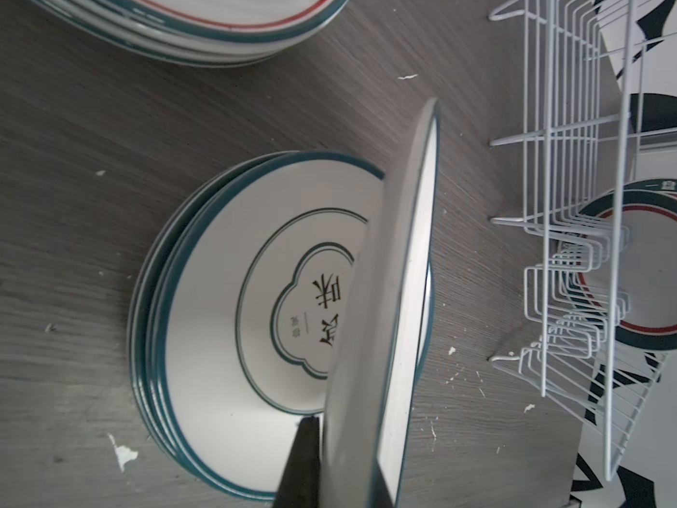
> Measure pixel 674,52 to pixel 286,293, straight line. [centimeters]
approximately 78 centimeters
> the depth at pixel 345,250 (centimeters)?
approximately 18 centimeters
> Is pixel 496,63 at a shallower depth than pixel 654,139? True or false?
true
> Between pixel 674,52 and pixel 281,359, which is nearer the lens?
pixel 281,359
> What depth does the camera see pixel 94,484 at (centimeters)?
approximately 15 centimeters
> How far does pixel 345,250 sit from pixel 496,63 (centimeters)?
approximately 28 centimeters
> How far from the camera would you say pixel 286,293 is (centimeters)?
approximately 16 centimeters
